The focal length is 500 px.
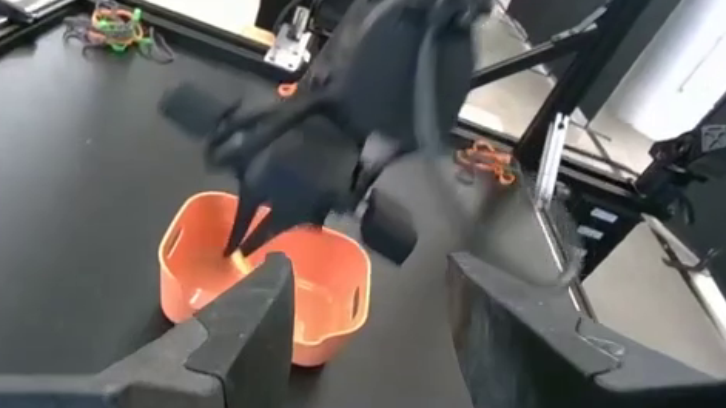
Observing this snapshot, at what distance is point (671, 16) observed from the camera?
3.647 m

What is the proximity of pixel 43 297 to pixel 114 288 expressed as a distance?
0.048 m

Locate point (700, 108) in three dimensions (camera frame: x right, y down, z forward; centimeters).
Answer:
(232.7, -66.5, 358.6)

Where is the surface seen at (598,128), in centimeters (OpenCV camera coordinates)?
(170.6, -55.3, 373.6)

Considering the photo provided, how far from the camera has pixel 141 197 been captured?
449 millimetres

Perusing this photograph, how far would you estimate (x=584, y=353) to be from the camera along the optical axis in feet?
0.217

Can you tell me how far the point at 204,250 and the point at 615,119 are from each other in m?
4.220

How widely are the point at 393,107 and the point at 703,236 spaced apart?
2.978 metres

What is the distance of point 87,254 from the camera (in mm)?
380

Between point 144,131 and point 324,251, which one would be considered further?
point 144,131

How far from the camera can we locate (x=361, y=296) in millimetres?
385

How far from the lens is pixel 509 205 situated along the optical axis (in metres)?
0.706

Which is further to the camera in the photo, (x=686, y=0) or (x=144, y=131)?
(x=686, y=0)

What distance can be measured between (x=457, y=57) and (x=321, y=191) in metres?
0.093

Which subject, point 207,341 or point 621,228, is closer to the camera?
point 207,341

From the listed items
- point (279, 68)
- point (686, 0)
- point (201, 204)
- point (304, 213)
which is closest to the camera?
point (304, 213)

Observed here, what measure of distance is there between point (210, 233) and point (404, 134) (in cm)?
22.6

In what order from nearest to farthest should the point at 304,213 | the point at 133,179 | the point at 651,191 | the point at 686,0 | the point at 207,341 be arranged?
1. the point at 207,341
2. the point at 304,213
3. the point at 133,179
4. the point at 651,191
5. the point at 686,0

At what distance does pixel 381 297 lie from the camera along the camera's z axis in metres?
0.474

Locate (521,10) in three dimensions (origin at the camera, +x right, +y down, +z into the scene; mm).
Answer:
(1699, -2095, 5425)

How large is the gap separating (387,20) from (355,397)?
281 mm

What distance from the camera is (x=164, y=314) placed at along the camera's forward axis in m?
0.369

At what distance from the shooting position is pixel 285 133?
0.891 feet
